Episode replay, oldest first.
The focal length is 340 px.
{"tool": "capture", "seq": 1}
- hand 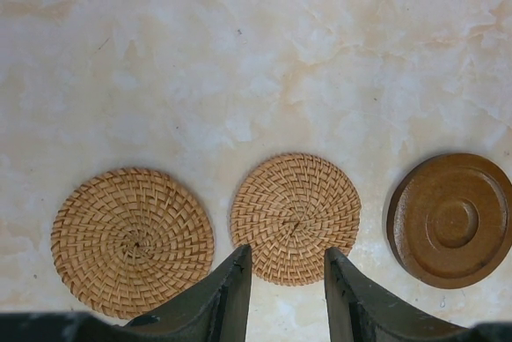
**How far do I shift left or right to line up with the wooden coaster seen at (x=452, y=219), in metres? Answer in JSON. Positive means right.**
{"right_m": 0.132}

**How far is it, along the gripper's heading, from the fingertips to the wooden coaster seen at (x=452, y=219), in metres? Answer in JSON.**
{"value_m": 0.092}

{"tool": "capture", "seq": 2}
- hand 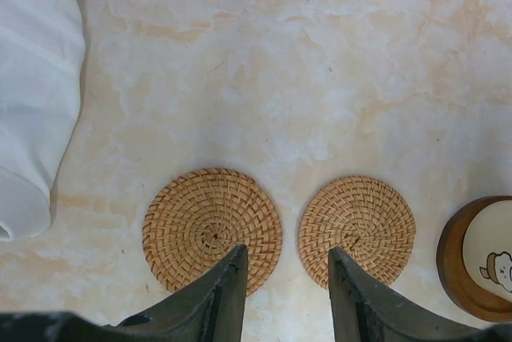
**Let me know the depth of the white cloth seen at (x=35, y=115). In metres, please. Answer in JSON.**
{"value_m": 0.245}

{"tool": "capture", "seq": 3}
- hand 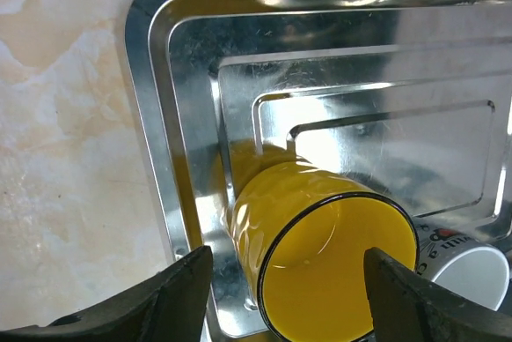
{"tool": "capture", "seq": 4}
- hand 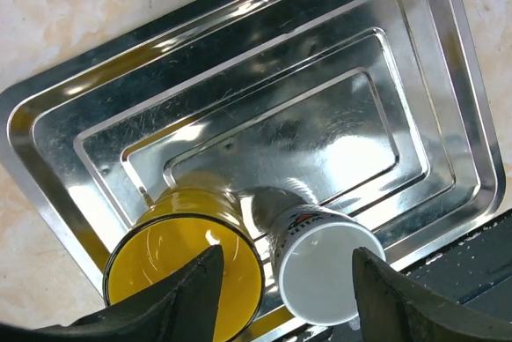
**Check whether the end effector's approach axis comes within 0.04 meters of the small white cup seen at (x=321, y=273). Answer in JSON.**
{"value": false}

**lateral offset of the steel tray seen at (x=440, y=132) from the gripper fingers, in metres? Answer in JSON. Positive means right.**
{"right_m": 0.130}

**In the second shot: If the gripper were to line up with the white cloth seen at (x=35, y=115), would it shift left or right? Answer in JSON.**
{"value": "left"}

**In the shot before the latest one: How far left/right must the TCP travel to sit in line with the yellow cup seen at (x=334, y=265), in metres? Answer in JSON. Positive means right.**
{"right_m": 0.031}

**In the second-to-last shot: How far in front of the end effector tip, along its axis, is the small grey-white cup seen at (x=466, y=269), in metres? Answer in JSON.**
{"value_m": 0.024}

